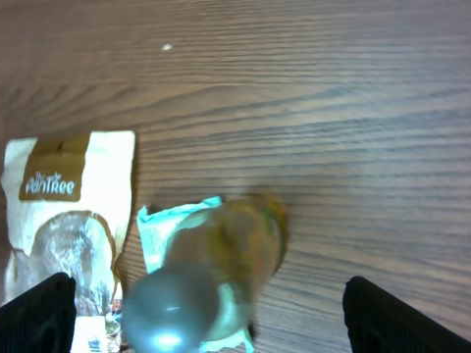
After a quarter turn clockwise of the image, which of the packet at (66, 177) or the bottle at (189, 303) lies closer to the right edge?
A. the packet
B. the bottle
A. the packet
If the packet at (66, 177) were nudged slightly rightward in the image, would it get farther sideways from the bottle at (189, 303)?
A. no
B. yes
A. no
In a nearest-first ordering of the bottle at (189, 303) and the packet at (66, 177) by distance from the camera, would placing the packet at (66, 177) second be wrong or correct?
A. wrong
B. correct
B. correct
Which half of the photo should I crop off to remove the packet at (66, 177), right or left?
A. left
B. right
A. left
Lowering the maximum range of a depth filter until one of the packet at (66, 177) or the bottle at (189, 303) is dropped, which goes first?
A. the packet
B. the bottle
A. the packet
